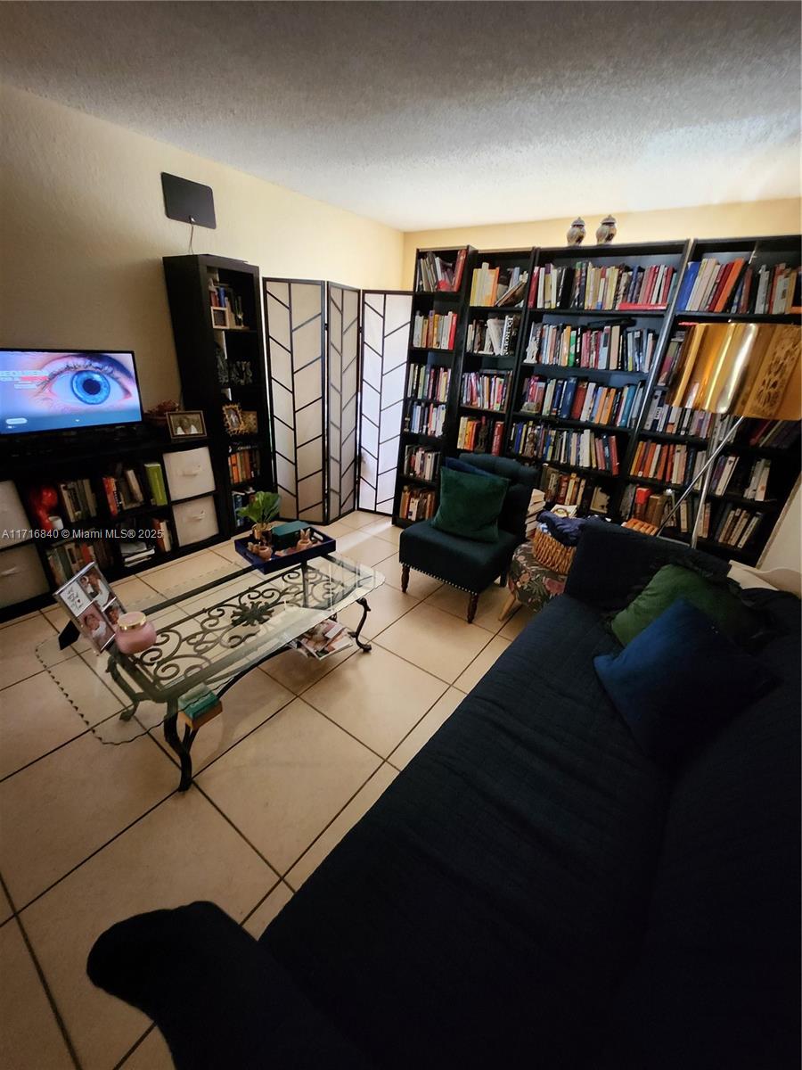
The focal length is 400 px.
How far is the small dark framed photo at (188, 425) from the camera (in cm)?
260.5
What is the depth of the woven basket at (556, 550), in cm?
210.0
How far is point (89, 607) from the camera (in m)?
1.44
